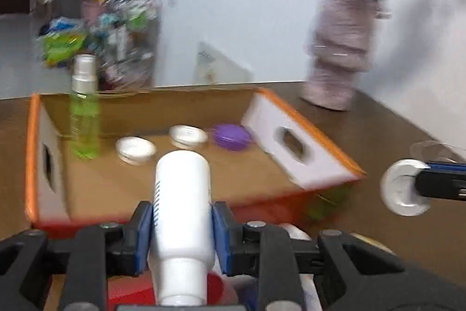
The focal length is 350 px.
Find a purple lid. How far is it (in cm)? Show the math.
Location: (232, 136)
Edge pixels: (212, 137), (252, 137)
Size in the image = 252 - 212 = 40 px
Physical size ≈ 5.6 cm
Depth = focal length · physical size / size in the image = 350 · 5.6 / 40 = 49.0 cm
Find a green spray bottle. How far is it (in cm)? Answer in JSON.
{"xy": [84, 116], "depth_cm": 39.4}
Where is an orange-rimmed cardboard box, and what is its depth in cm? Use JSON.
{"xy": [301, 158], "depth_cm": 43.4}
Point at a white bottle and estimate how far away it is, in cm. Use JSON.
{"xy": [181, 208], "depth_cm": 13.4}
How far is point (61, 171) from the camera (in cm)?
38.2
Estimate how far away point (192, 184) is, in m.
0.14
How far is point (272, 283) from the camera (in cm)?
6.9
